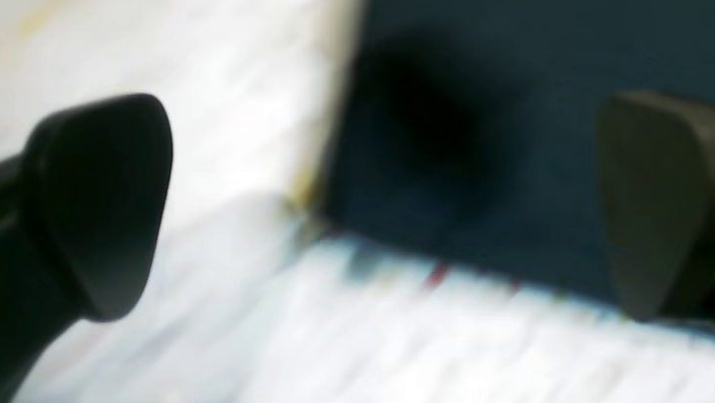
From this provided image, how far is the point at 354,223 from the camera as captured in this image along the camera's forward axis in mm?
197

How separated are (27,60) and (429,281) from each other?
152 mm

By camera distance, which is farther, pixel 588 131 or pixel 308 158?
pixel 588 131

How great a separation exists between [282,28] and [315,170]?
0.052 meters

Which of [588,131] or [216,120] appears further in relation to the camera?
[588,131]

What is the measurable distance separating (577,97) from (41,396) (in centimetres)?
24.7

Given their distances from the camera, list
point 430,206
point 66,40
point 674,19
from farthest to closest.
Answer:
point 674,19 > point 430,206 > point 66,40

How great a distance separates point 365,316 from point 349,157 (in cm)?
5.8

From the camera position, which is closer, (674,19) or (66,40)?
(66,40)

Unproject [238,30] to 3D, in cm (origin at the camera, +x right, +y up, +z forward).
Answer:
(-4.0, 5.9, 18.2)

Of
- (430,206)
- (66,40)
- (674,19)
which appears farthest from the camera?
(674,19)

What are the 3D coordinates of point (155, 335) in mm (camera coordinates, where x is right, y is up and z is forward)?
(-59, -39, 165)

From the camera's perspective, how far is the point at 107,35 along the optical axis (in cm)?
16.3

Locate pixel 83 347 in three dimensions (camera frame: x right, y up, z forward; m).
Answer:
(-0.075, -0.040, 0.156)

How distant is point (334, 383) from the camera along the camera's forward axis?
0.190 m

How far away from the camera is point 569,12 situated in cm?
26.5

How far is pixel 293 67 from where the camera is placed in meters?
0.190

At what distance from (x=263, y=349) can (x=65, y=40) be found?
111mm

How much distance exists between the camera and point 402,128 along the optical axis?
21.0cm

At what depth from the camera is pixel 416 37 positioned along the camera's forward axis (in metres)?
0.217

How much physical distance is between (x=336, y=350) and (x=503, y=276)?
3.23 inches

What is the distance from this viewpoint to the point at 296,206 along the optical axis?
0.188 metres

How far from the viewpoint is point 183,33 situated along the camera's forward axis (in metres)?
0.173
